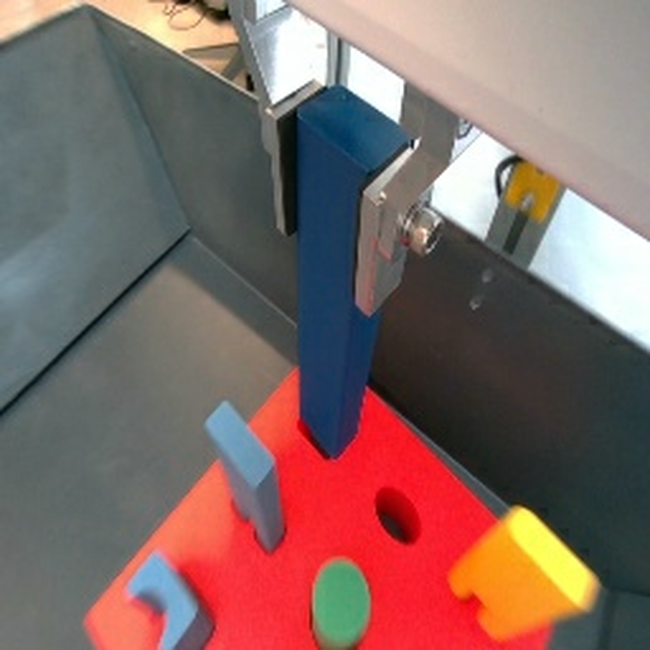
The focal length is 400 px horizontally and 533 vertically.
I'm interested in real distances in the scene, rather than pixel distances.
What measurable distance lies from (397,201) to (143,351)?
0.359m

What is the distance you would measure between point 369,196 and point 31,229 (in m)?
0.407

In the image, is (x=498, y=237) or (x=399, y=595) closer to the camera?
(x=399, y=595)

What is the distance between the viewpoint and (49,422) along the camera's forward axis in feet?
1.212

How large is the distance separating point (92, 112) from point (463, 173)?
0.401m

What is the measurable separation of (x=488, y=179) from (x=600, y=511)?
24.4 cm

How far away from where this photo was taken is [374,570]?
27.5 centimetres

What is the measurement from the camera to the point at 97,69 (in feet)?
1.425

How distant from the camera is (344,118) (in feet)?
0.448

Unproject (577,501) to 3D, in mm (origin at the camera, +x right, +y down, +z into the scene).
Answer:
(204, 104, 307)

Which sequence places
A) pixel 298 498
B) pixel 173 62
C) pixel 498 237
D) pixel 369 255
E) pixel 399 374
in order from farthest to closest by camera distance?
pixel 173 62, pixel 399 374, pixel 498 237, pixel 298 498, pixel 369 255

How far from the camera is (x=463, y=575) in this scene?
0.816 ft

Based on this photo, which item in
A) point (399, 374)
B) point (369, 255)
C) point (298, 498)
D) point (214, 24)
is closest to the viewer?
point (369, 255)

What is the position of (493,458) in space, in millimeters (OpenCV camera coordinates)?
(151, 86, 339)

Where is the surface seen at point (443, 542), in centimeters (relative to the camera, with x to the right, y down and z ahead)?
(9.0, 11.7, 28.4)

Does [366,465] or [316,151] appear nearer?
[316,151]

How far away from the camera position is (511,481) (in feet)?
1.102

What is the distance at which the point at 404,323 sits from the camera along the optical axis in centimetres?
34.8

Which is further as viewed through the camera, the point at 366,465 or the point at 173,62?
the point at 173,62

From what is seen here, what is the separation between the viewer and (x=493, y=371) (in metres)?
0.313

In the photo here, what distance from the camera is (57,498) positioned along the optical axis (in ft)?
1.112

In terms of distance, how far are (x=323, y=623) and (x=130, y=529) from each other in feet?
0.644

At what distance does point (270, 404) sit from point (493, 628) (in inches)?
7.69
